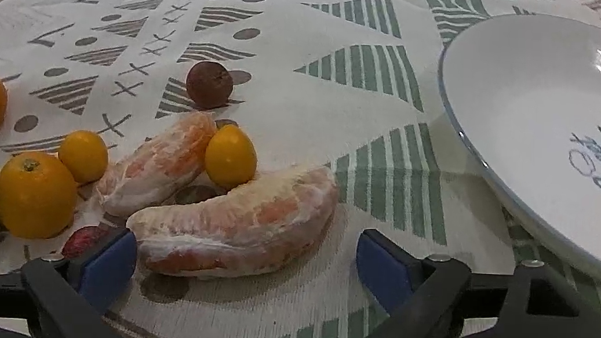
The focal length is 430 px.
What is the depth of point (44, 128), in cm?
24.2
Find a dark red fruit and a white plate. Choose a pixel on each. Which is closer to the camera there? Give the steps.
Dark red fruit: at (210, 84), depth: about 23.4 cm
White plate: at (580, 120), depth: about 19.6 cm
Comparison: 19.6 < 23.4
Answer: white plate
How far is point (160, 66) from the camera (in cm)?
26.9
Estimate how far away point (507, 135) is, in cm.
19.0
